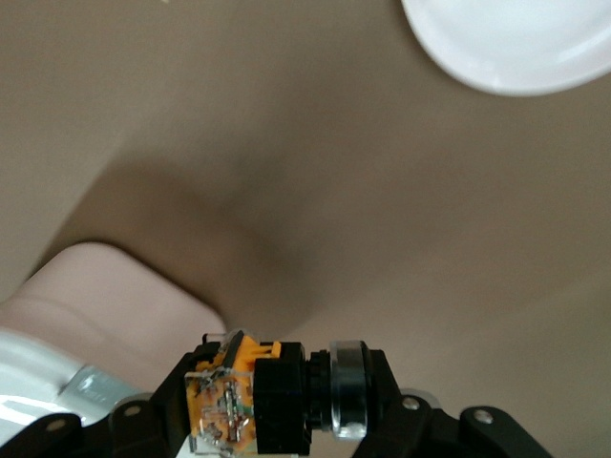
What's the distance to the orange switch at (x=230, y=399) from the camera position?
125mm
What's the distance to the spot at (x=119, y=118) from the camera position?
295mm
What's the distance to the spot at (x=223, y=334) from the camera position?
149mm
